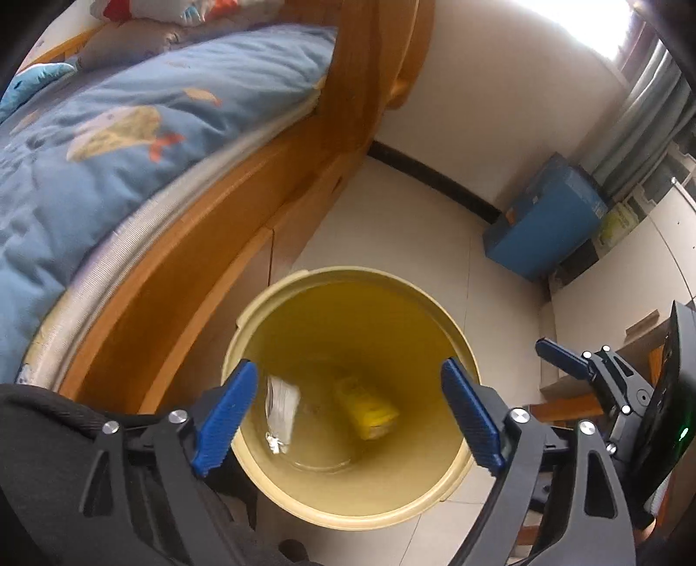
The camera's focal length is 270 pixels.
| pixel column 343, row 400 range from camera (centimetres) | 43.2 |
| pixel column 535, row 202 compared to pixel column 428, row 474, nearer | pixel column 428, row 474 |
| greater camera distance (pixel column 357, row 249, pixel column 322, row 416) | pixel column 357, row 249 |
| point-to-point distance pixel column 357, row 249–pixel column 430, row 99 (centimetres) | 61.3 |
| pixel column 388, row 194 range from camera (centimetres) | 87.9 |
